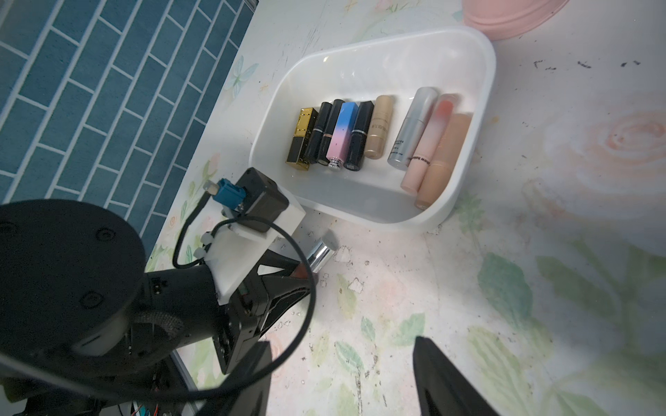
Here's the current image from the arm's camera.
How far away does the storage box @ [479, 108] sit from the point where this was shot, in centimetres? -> About 16.2 centimetres.
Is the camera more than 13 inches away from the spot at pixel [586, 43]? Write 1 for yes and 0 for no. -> 0
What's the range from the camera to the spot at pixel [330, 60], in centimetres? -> I'd estimate 28.0 centimetres.
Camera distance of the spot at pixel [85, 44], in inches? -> Around 17.5 inches.
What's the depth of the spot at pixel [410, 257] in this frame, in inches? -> The camera is 8.8 inches from the spot at pixel [410, 257].
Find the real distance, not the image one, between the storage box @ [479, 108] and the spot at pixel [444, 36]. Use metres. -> About 0.082 metres apart.
